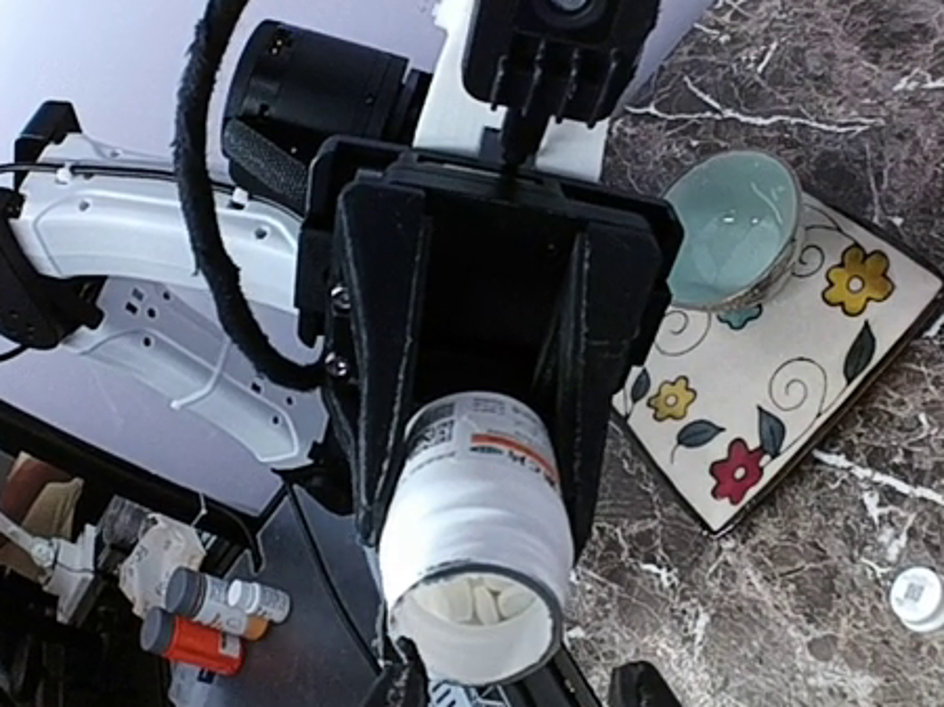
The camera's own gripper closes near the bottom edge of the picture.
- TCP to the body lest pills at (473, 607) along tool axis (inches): 0.4
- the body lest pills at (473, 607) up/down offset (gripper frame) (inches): up by 0.3
